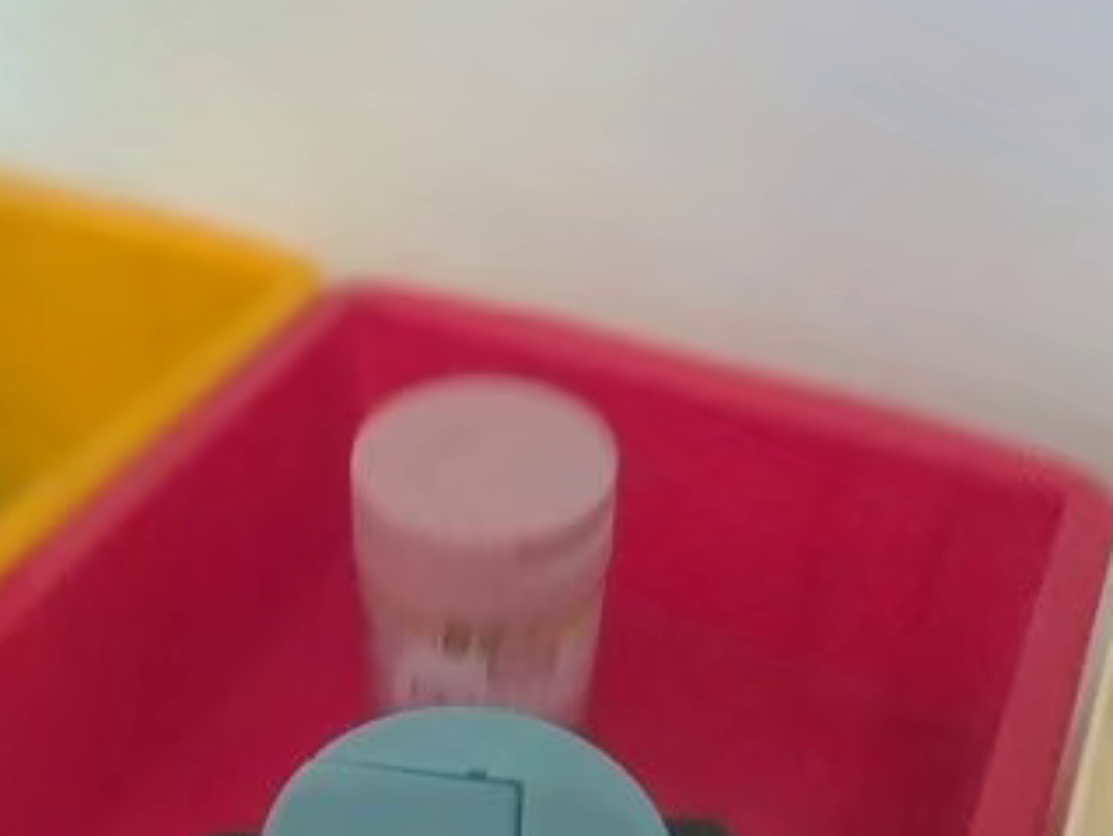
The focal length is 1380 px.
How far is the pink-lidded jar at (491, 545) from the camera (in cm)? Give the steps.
Actual span ~ 4.9 cm
Opposite edges: (350, 531), (611, 557)
Span in pixels = sqrt((611 - 350)**2 + (557 - 531)**2) = 262 px
Distance from the camera = focal length * actual span / span in pixels = 1380 * 4.9 / 262 = 25.8 cm
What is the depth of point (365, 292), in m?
0.330
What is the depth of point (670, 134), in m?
0.377
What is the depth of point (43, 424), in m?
0.403
